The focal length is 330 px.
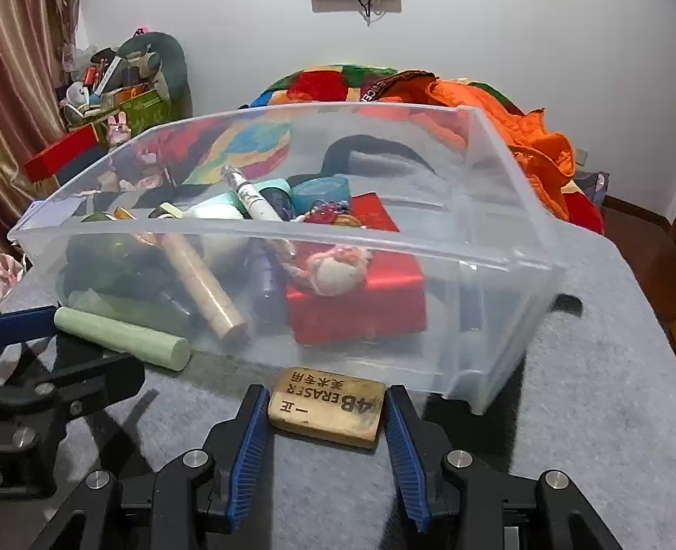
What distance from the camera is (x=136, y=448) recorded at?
10.4 centimetres

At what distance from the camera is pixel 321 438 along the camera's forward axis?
108mm

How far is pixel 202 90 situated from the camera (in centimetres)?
158.7

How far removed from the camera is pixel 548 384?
12.2cm

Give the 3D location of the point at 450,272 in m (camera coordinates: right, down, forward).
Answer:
(0.027, -0.001, 0.078)

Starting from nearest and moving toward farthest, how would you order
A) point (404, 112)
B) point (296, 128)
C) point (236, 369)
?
point (236, 369)
point (404, 112)
point (296, 128)

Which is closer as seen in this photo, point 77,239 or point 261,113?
point 77,239

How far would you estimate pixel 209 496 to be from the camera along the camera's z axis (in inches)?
2.40

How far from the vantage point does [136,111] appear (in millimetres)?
1310

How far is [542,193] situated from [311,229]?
0.409m

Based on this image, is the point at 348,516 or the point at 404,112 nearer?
the point at 348,516

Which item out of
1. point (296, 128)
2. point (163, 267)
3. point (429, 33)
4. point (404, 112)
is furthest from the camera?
point (429, 33)

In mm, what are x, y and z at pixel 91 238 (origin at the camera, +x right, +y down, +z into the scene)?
(-93, -17, 102)

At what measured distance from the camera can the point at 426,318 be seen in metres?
0.092

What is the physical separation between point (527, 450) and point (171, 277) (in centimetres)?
14.9

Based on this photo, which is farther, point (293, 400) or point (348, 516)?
point (293, 400)

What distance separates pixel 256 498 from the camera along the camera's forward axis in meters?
0.092

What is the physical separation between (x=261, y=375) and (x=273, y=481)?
0.047 meters

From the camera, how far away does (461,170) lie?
0.209 metres

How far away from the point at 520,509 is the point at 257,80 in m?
1.910

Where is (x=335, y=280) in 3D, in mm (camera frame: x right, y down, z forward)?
(-1, 2, 90)

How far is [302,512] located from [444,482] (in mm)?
51

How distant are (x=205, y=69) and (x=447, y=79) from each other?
125.9 cm
